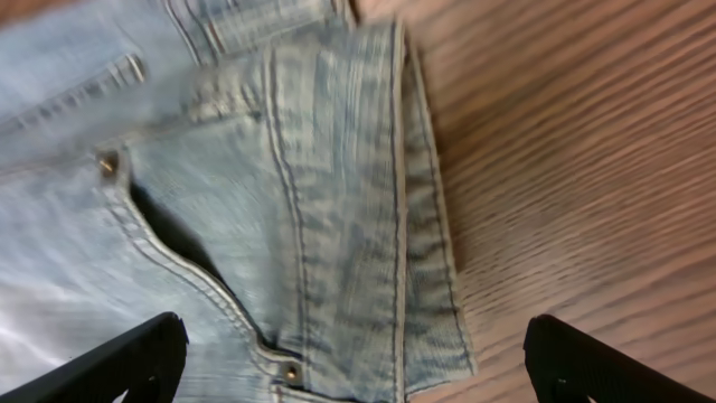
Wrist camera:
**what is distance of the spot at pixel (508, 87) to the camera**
Around 13.9 cm

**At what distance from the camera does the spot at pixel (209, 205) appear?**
Around 16.5 cm

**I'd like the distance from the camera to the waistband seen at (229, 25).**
Around 14.6 cm

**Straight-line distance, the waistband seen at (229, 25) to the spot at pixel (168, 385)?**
Around 12.9 cm

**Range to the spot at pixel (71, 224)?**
Around 18.0 cm

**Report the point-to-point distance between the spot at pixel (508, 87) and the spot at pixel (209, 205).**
Around 13.5 cm

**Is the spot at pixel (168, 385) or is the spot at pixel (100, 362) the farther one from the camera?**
The spot at pixel (168, 385)

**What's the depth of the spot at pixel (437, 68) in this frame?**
Around 14.1 cm

